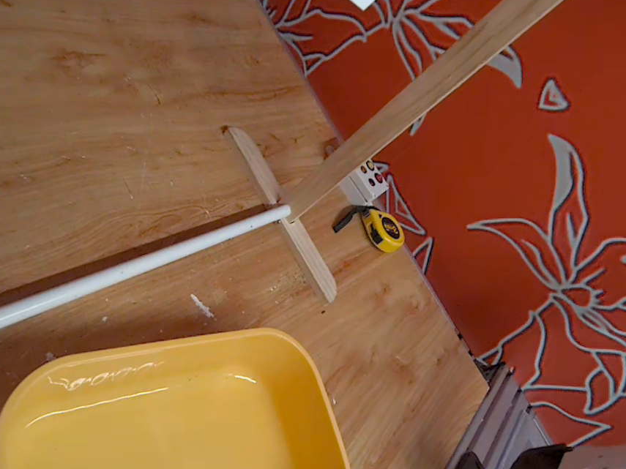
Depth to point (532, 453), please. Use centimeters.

50.8 centimeters

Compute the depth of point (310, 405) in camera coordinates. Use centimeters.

41.4 centimeters

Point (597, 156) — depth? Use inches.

26.0 inches

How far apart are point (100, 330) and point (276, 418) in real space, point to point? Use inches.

6.6 inches

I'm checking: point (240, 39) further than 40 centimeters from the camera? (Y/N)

Y

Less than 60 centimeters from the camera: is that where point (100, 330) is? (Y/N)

Y

